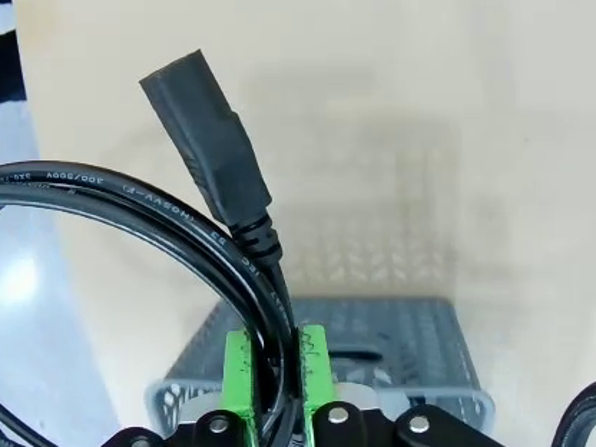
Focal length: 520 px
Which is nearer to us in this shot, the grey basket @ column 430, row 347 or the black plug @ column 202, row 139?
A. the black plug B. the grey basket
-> A
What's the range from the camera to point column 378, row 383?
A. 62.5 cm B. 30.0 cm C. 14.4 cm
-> B
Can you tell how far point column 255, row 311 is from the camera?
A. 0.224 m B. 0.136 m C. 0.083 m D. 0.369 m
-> B
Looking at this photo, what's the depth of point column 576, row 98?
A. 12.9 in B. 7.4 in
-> A
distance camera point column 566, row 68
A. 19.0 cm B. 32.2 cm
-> B
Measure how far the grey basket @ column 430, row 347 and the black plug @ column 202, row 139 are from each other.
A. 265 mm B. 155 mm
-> A
